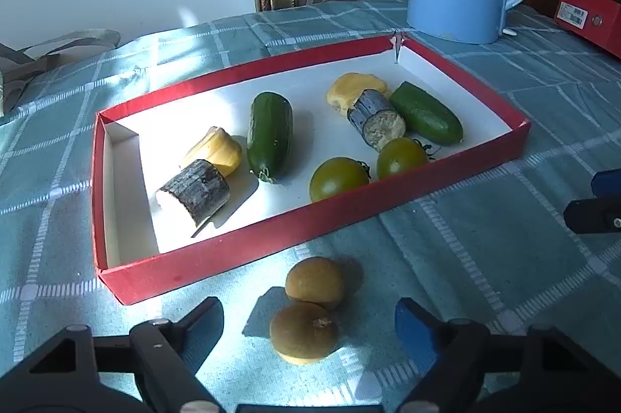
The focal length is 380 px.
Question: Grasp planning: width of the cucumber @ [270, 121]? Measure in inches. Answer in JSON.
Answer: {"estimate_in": 1.1}

